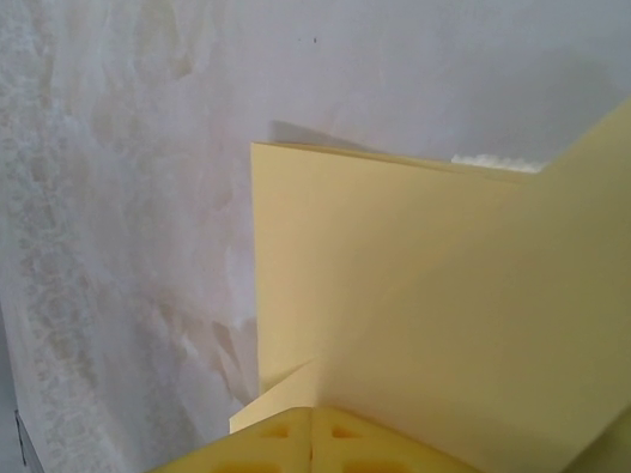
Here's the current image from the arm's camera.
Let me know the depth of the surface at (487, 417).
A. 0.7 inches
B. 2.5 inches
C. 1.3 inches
B. 2.5 inches
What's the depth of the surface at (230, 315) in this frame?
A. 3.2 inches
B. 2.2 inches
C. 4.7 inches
C. 4.7 inches
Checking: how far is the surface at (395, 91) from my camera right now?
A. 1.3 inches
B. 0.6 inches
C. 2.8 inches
C. 2.8 inches
